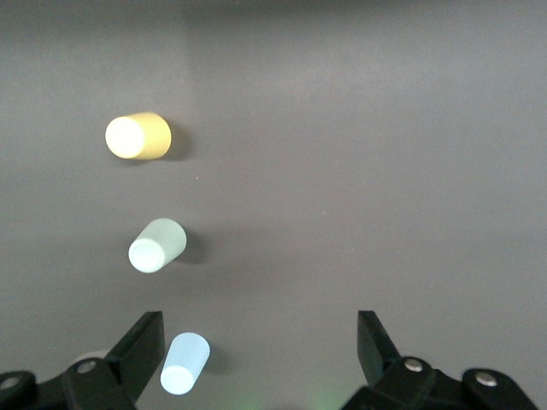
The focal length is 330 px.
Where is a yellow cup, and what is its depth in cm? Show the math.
Location: (139, 136)
Edge pixels: (105, 136), (171, 136)
Apparent span = 171 - 105 = 66 px
Actual span ≈ 10.1 cm
Depth = focal length × actual span / apparent span = 330 × 10.1 / 66 = 50.5 cm
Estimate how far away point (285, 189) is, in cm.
55.9
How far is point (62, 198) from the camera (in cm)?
56.8
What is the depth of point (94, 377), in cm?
10.1
